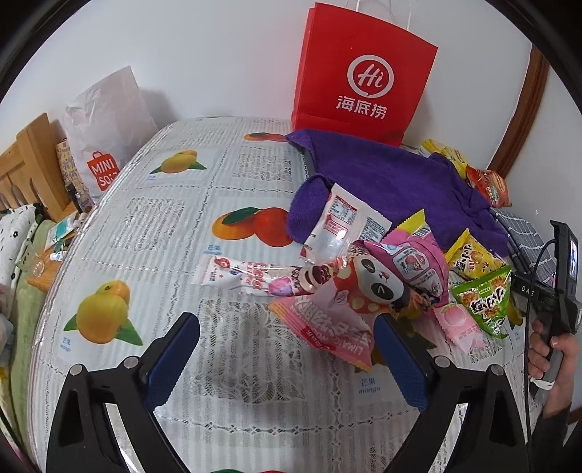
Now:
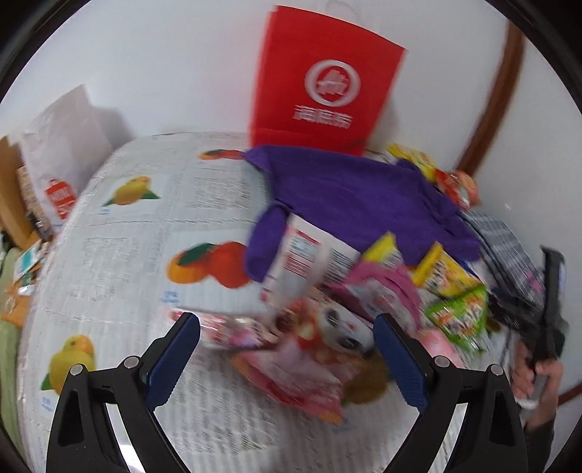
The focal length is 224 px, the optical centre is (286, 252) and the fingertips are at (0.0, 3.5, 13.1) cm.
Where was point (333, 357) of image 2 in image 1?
[365, 305]
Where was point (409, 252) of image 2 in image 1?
[439, 235]
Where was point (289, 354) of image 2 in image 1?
[324, 302]
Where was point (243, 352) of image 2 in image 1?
[280, 298]
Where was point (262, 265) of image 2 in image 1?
[303, 227]
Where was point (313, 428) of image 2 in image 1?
[339, 381]
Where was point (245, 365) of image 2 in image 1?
[282, 309]
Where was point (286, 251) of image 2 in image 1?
[325, 213]
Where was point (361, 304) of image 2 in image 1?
[394, 262]
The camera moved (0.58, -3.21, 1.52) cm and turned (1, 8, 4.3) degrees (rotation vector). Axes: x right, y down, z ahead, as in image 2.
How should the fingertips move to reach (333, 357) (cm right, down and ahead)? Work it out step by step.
Match in image 1: (365, 305)
Lens distortion: too large to triangulate
Depth ≈ 12.7 cm
Right of the camera ≈ 2.9 cm
Down from the camera ≈ 6.5 cm
Offset = (right, down, depth) − fingertips = (2.9, 6.5, 12.7) − (0.0, 3.5, 13.1) = (2.9, 3.0, -0.4) cm
Would closing now pinch that exact spot? no
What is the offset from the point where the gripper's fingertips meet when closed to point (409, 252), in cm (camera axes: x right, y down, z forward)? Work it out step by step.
Match in image 1: (439, 235)
Lens distortion: too large to triangulate
Depth ≈ 23.0 cm
Right of the camera ≈ 14.2 cm
Down from the camera ≈ 0.0 cm
Offset = (right, down, depth) − fingertips = (14.2, 0.0, 23.0) − (0.0, 3.5, 13.1) = (14.2, -3.5, 9.9) cm
Would closing now pinch that exact spot? no
